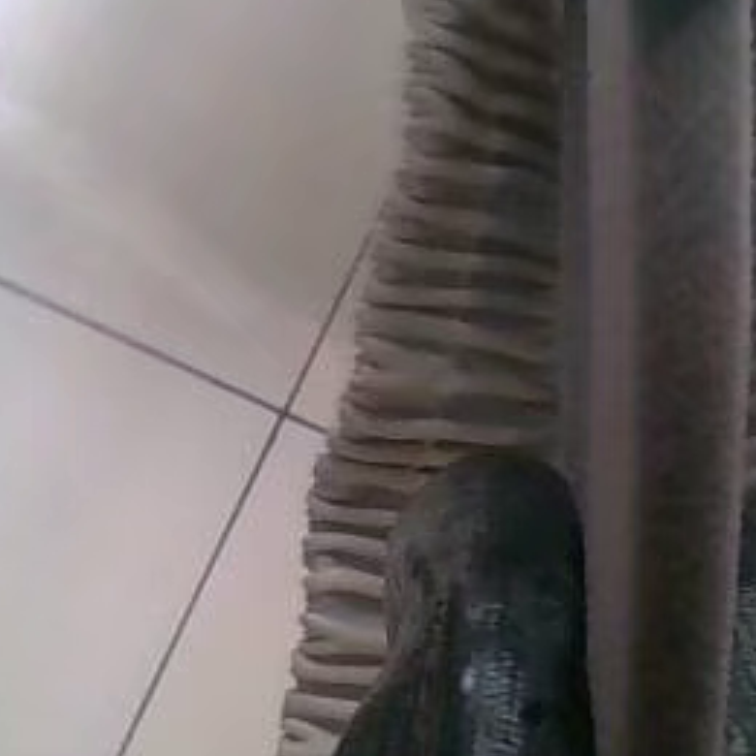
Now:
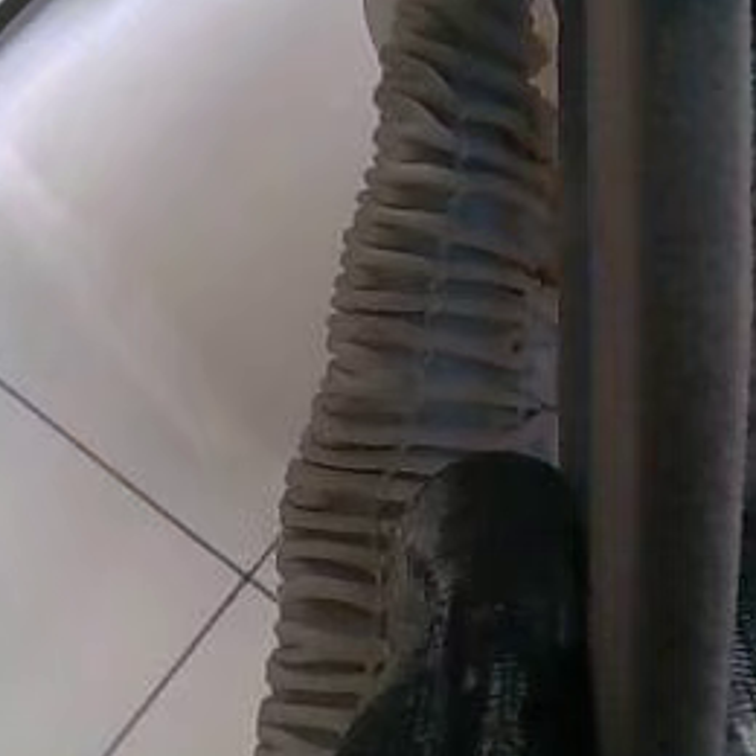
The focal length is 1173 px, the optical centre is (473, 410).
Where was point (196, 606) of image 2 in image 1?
[241, 454]
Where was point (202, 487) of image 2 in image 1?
[222, 337]
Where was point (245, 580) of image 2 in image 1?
[283, 416]
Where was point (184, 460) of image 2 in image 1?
[199, 316]
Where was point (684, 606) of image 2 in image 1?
on the gripper
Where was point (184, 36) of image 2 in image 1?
out of view
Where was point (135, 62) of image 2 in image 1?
out of view
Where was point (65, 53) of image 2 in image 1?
out of view
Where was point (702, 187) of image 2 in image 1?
on the gripper
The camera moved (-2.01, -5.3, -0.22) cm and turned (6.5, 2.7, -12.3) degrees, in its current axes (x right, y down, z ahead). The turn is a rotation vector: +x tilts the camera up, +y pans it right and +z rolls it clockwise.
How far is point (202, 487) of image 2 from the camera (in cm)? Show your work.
Same point in image 1: (222, 337)
Lens distortion: small
Without the rotation = (222, 337) rotated by (-6.5, -2.7, 12.3) degrees = (172, 411)
Parallax in y = 411 - 487 = -76 px
Pixels from centre = 411 - 410 = 1 px
Depth = (focal length · move down - pixels from centre · move ahead) / parallax = (1173 · (-5.3) - 1 · (-0.22)) / (-76) = (-6216.9 - (-0.22)) / (-76) = -6216.68 / (-76) = 81.8 cm
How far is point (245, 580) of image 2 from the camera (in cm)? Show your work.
Same point in image 1: (283, 416)
Lens distortion: small
Without the rotation = (283, 416) rotated by (-6.5, -2.7, 12.3) degrees = (214, 502)
Parallax in y = 502 - 580 = -78 px
Pixels from centre = 502 - 410 = 92 px
Depth = (focal length · move down - pixels from centre · move ahead) / parallax = (1173 · (-5.3) - 92 · (-0.22)) / (-78) = (-6216.9 - (-20.24)) / (-78) = -6196.66 / (-78) = 79.4 cm
